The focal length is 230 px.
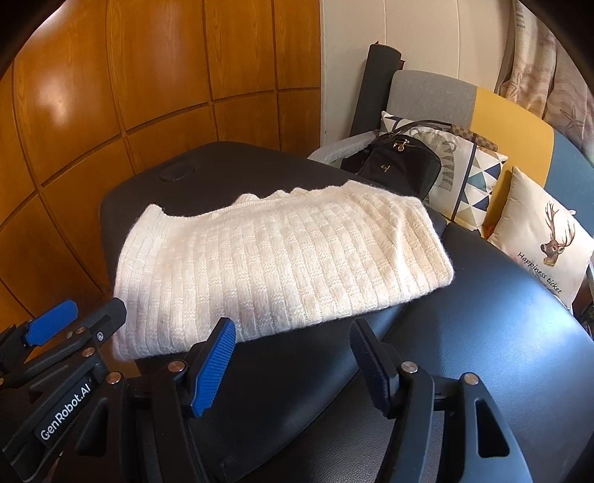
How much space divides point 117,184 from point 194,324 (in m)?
0.762

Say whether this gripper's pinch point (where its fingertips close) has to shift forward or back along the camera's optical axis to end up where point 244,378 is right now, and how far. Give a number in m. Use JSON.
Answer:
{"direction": "forward", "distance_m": 0.074}

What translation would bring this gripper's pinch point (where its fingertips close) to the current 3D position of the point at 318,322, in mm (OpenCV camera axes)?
(26, 27, 99)

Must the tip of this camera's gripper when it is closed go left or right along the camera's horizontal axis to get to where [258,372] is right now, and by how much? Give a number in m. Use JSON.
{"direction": "left", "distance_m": 0.035}

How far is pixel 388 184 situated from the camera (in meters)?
0.677

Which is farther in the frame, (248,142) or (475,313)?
(248,142)

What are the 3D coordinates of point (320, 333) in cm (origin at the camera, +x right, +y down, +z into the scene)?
(3.1, 7.8, 23.6)

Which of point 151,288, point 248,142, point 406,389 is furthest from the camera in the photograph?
point 248,142

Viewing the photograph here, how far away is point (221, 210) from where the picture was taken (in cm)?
37.8

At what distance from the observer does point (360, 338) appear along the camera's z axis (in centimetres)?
9.9

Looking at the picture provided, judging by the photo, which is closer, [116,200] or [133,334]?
[133,334]

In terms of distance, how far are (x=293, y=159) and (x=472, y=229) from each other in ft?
2.199

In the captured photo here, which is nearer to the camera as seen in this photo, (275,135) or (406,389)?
(406,389)

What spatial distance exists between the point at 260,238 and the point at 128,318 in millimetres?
195

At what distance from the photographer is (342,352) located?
0.722 ft

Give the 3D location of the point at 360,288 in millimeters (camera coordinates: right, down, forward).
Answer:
(75, 30, 240)

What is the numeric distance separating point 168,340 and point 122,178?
2.488 ft

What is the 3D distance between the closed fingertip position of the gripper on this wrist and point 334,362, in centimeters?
11.5

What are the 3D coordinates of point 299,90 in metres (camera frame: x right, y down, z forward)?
(0.042, -0.956, 1.025)

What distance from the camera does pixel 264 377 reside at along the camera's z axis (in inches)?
8.05

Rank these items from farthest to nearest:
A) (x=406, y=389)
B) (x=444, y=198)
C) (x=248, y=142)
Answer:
(x=248, y=142) → (x=444, y=198) → (x=406, y=389)

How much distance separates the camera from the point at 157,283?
247 millimetres

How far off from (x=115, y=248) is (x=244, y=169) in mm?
378

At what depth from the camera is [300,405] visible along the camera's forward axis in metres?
0.184

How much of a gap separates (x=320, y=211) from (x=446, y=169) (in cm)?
61.8

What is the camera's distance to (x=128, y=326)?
0.686 ft

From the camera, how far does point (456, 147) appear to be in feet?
1.840
